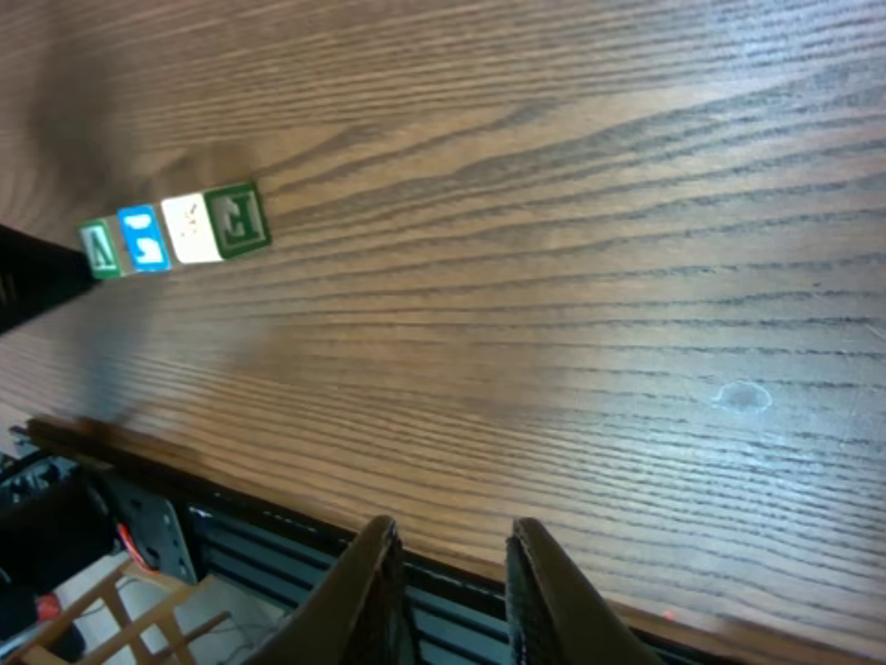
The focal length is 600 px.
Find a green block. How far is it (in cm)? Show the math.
Pixel: (231, 202)
Edges: (229, 187), (246, 251)
Size in the image = √((246 − 229)² + (251 − 187)²) = 66 px
Real size ≈ 2.8 cm
Distance = focal length × real size / size in the image = 600 × 2.8 / 66 = 25.5 cm
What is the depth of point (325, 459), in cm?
31.2
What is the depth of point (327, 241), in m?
0.258
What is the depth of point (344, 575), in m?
0.072
